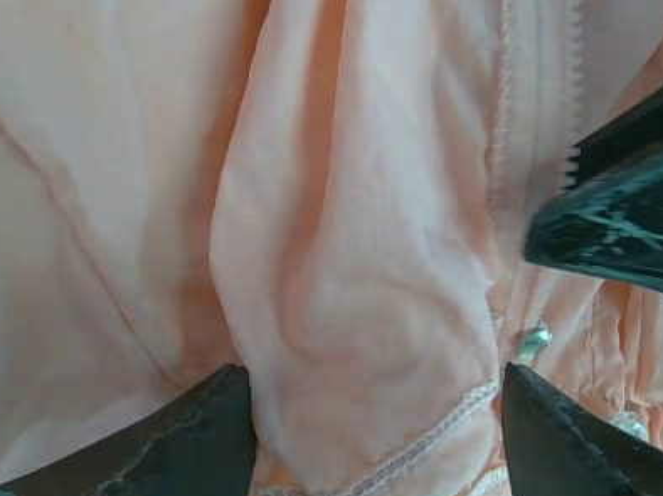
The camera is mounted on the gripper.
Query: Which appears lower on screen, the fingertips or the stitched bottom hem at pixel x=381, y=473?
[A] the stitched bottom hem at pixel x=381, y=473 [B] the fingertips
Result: A
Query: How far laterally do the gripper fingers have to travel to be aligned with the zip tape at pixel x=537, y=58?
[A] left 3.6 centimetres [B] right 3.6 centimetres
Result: B
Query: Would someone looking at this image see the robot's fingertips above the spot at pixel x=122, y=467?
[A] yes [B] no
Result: A
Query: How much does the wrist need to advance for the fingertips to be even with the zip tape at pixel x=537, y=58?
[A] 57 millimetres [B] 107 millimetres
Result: A
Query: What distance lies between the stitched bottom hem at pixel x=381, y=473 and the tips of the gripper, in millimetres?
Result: 22 millimetres
